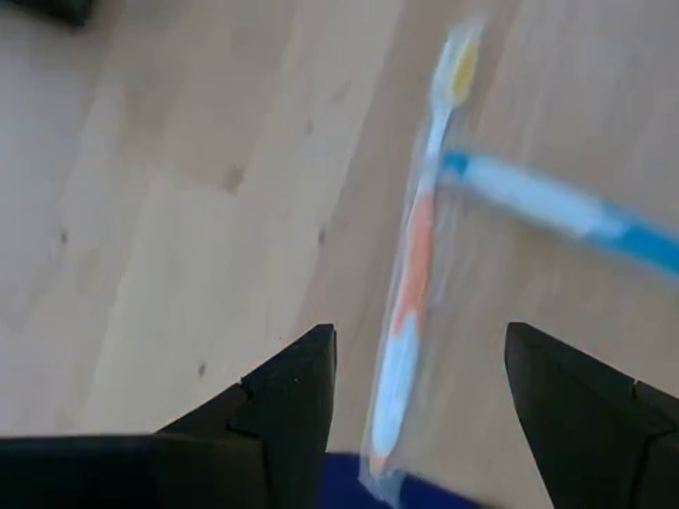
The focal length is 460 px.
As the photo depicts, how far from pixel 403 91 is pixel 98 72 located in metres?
0.156

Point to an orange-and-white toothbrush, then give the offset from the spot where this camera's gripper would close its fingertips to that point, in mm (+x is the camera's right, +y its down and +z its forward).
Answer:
(406, 296), offset (9, -3, 82)

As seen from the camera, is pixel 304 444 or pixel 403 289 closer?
pixel 304 444

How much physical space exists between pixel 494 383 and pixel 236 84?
0.571 ft

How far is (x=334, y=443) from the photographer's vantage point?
198 millimetres

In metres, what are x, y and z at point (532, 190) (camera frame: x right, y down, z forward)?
(0.074, -0.024, 0.169)

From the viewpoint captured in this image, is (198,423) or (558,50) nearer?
(198,423)

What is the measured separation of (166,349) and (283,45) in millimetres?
151

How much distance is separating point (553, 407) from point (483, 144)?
12.7 cm

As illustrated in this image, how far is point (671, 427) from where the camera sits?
56mm

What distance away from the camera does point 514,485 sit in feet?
0.577

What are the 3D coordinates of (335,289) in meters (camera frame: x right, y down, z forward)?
(-0.001, 0.015, 0.200)

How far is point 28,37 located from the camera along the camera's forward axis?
9.90 inches

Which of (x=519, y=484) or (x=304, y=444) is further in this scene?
(x=519, y=484)

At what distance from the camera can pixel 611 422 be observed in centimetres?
6.3

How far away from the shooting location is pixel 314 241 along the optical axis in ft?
0.665

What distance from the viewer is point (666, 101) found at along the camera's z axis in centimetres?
16.3

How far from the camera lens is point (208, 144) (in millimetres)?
219
